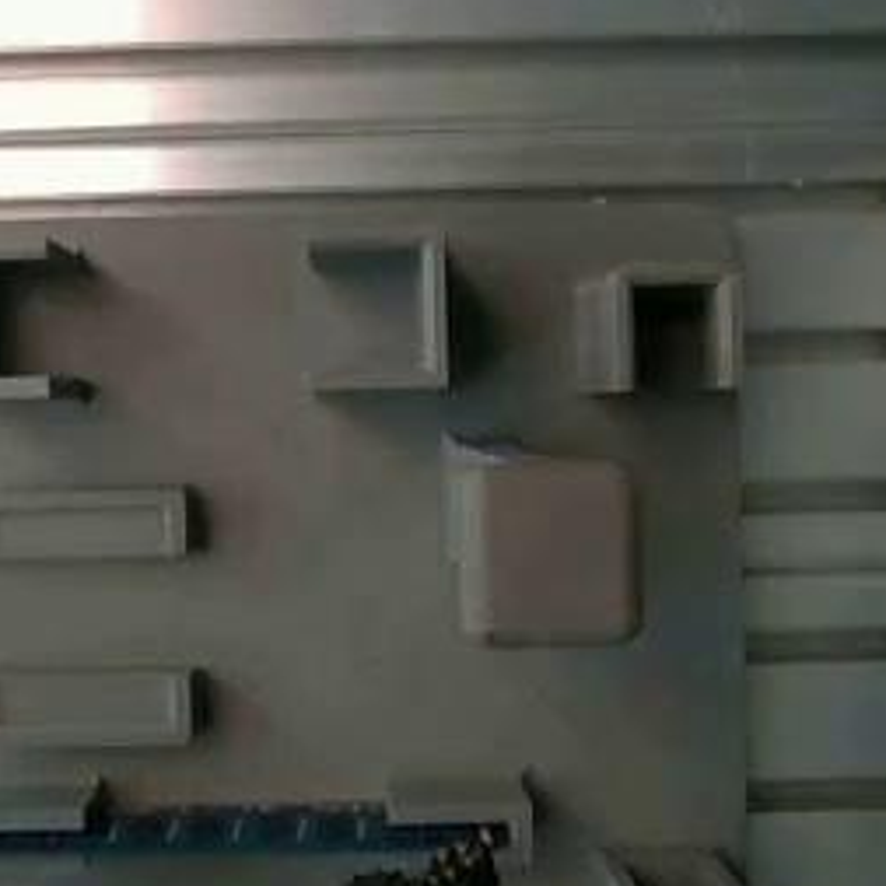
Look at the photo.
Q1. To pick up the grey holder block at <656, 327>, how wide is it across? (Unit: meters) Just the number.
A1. 0.041

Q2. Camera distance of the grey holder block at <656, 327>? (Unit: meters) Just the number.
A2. 0.351

